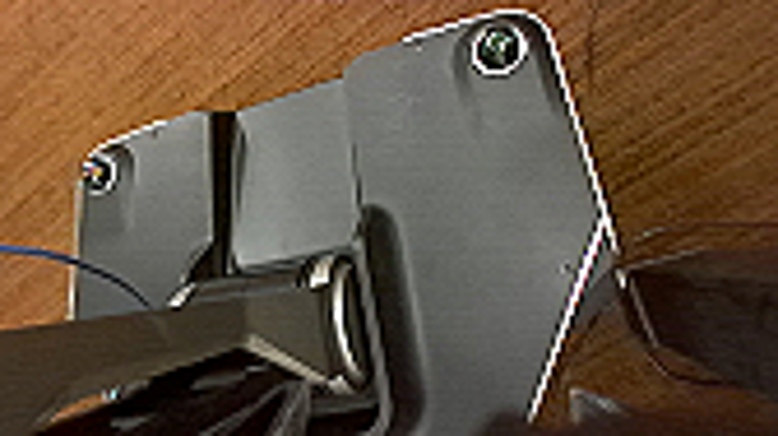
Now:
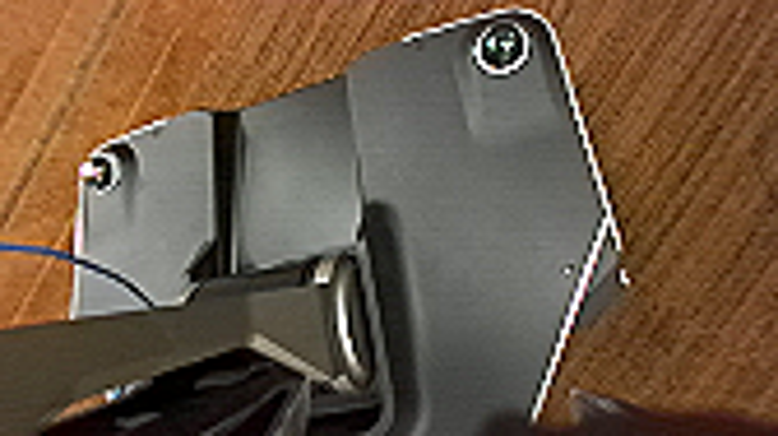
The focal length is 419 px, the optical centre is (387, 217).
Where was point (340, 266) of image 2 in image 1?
[337, 267]
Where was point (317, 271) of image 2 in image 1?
[314, 272]
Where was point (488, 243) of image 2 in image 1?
[485, 244]
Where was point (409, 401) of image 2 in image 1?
[406, 401]
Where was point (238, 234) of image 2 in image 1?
[236, 235]
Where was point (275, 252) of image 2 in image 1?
[272, 253]
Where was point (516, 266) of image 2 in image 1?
[513, 267]
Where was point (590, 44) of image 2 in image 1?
[588, 44]
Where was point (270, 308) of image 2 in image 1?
[266, 309]
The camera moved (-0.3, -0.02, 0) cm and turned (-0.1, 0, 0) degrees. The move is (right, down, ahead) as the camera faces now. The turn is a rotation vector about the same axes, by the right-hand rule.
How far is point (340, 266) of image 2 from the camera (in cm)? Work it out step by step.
In image 1: (337, 267)
Lens distortion: small
Without the rotation = (337, 267) rotated by (0.1, 0, 0) degrees = (337, 266)
Disparity in x = 337 − 340 = -3 px, too small to triangulate
Depth by eye ≈ 36.4 cm
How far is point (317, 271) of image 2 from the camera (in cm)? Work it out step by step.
In image 1: (314, 272)
Lens distortion: small
Without the rotation = (314, 272) rotated by (0.1, 0, 0) degrees = (314, 271)
Disparity in x = 314 − 317 = -3 px, too small to triangulate
Depth by eye ≈ 36.1 cm
